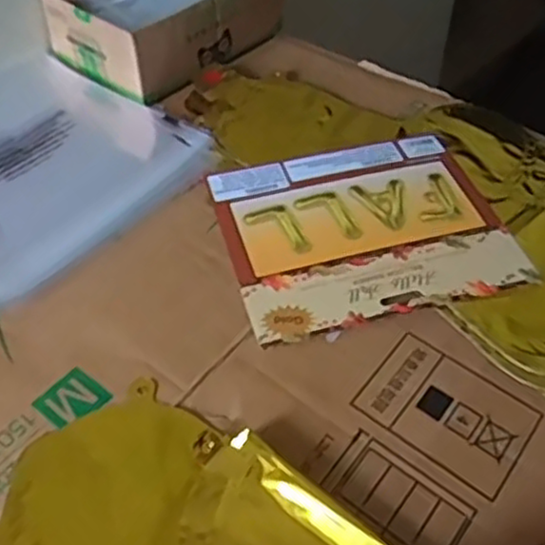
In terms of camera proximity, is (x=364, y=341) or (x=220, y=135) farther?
(x=220, y=135)

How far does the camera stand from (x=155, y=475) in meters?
0.399

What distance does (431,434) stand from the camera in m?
0.422

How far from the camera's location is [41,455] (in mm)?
406

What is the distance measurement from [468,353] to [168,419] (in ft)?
0.607

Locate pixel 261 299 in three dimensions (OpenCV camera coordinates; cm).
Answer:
(-0.7, 1.7, 47.6)

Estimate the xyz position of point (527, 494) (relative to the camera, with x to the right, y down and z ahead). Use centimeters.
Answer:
(13.6, 11.7, 40.3)

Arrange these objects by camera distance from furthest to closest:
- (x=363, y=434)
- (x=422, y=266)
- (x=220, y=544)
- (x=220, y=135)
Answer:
(x=220, y=135)
(x=422, y=266)
(x=363, y=434)
(x=220, y=544)

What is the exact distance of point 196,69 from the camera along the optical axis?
2.134ft

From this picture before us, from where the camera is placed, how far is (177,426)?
1.370 ft

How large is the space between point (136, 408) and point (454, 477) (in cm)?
17.9

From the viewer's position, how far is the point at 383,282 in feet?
1.592

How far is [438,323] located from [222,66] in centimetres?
31.5

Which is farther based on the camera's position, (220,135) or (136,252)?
(220,135)

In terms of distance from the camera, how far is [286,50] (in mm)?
690

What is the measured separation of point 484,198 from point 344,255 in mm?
125

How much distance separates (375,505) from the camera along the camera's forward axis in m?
0.392

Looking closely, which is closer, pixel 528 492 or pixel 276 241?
pixel 528 492

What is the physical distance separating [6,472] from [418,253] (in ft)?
0.948

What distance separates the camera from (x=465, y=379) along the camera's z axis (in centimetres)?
44.6

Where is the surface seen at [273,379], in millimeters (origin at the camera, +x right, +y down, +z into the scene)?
(1, 63, 438)

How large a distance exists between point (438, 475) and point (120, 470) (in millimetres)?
171

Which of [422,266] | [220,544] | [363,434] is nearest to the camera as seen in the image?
[220,544]
